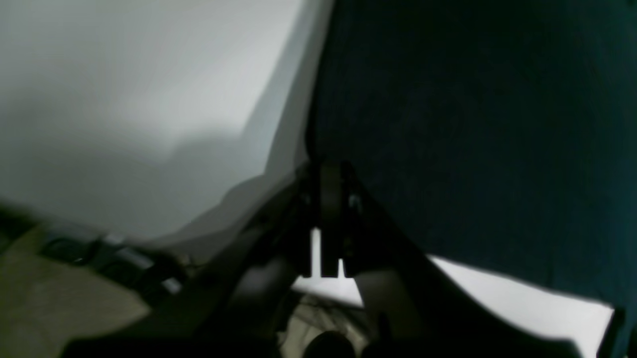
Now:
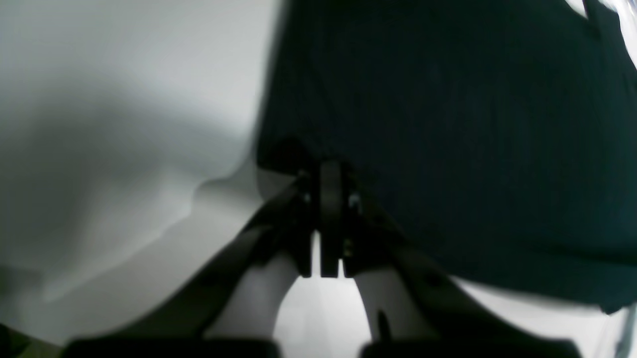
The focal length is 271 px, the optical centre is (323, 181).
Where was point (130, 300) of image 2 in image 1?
[104, 144]
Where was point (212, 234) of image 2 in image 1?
[243, 78]
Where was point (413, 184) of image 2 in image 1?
[506, 83]
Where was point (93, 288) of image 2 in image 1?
[43, 111]
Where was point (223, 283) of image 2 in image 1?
on the gripper
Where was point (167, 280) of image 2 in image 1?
[168, 129]
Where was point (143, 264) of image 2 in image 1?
[130, 93]
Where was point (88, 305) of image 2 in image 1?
[32, 136]
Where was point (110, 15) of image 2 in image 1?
out of view
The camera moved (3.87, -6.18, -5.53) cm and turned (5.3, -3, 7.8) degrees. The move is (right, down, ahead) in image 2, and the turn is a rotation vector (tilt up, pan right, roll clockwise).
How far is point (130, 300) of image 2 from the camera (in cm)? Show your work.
In image 1: (104, 144)
Lens distortion: small
Without the rotation = (104, 144) rotated by (-5.3, 3, -7.8) degrees = (126, 198)
Shift in y = 198 - 300 = -102 px
Pixels from centre = 198 - 181 = 17 px
Depth = (focal length * move down - pixels from centre * move ahead) / shift = (271 * (-6.18) - 17 * (-5.53)) / (-102) = (-1674.78 - (-94.01)) / (-102) = -1580.77 / (-102) = 15.5 cm
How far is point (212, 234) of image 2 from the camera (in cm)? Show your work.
In image 1: (243, 78)
Lens distortion: small
Without the rotation = (243, 78) rotated by (-5.3, 3, -7.8) degrees = (249, 117)
Shift in y = 117 - 234 = -117 px
Pixels from centre = 117 - 181 = -64 px
Depth = (focal length * move down - pixels from centre * move ahead) / shift = (271 * (-6.18) - (-64) * (-5.53)) / (-117) = (-1674.78 - 353.92) / (-117) = -2028.7 / (-117) = 17.3 cm
